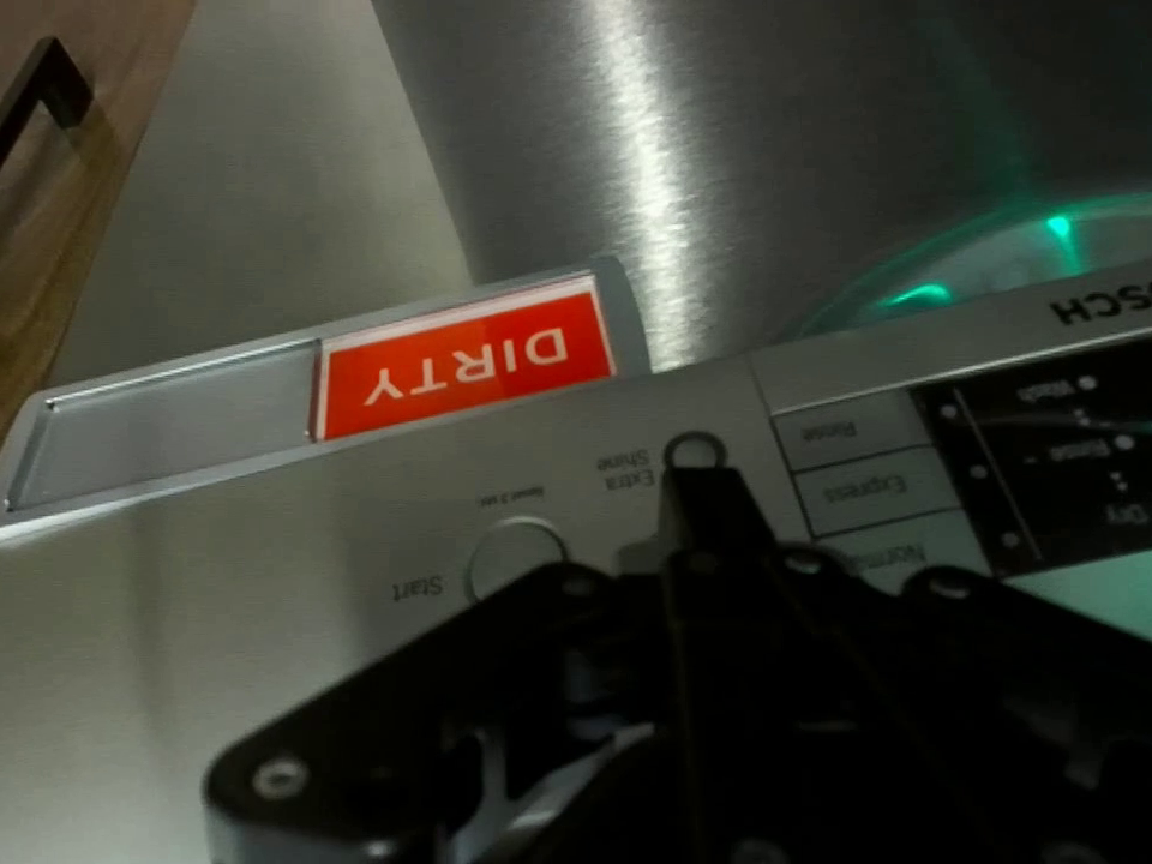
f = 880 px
object length the small button seen at x=887, y=487: 0.03 m.
